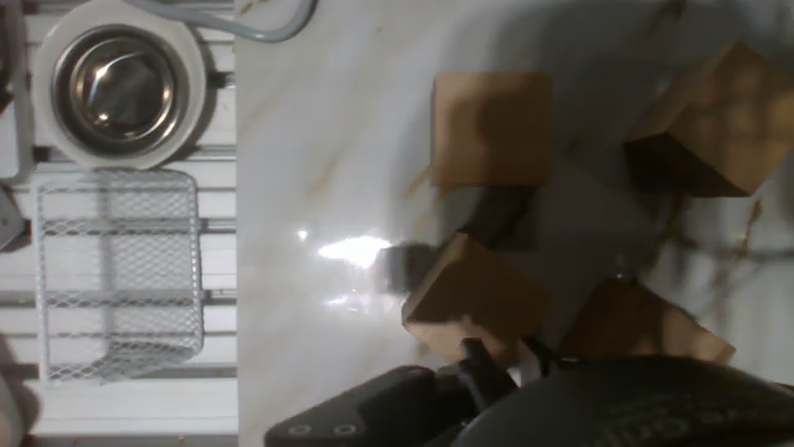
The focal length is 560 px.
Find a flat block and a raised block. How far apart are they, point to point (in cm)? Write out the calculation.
Flat block: pixel (491, 128), depth ~ 29.1 cm
Raised block: pixel (474, 298), depth ~ 29.7 cm
Gap in the image plane ~ 8.9 cm
Depth gap = 29.7 - 29.1 = 0.6 cm
Distance = sqrt(gap in the image plane**2 + depth gap**2) = sqrt(8.9**2 + 0.6**2) = 8.9 cm
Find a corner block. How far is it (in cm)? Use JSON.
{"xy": [711, 118], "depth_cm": 29.2}
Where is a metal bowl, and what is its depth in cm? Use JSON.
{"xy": [112, 81], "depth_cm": 33.8}
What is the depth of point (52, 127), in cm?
33.2
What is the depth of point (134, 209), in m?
0.352
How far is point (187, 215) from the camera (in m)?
0.352
